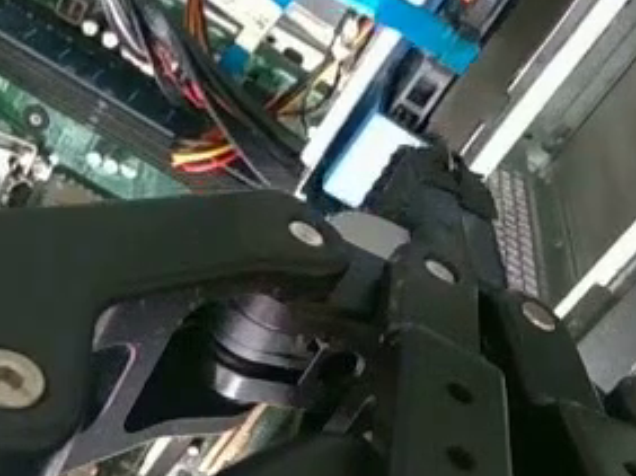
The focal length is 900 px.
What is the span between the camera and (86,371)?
3.04 inches

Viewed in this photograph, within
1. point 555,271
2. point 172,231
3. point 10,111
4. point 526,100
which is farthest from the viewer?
point 10,111

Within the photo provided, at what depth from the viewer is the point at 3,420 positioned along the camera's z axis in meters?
0.068

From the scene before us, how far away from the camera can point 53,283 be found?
8.4 centimetres

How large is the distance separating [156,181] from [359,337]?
309 mm

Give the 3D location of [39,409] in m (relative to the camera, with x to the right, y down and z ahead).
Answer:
(-0.022, 0.013, 0.071)

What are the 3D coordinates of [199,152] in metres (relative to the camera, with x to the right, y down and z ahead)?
(-0.042, -0.031, 0.329)

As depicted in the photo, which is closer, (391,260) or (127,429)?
(127,429)

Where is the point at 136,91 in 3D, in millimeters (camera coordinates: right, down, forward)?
(-74, -60, 372)

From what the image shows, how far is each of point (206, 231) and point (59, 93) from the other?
29.7 cm

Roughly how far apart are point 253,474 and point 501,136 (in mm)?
168

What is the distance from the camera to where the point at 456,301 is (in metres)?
0.121

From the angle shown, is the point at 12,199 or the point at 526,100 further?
the point at 12,199

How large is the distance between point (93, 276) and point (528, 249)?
267mm

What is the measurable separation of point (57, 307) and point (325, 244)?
1.67 inches

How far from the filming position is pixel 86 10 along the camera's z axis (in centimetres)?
37.1

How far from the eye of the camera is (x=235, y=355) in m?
0.110

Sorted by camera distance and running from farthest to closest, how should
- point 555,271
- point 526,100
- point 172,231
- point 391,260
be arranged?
point 555,271 > point 526,100 > point 391,260 > point 172,231

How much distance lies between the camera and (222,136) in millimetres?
334

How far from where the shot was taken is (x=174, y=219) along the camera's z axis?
0.103 m

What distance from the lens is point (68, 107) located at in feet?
1.271

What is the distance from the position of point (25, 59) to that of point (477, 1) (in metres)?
0.222

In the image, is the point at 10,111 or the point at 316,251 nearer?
the point at 316,251
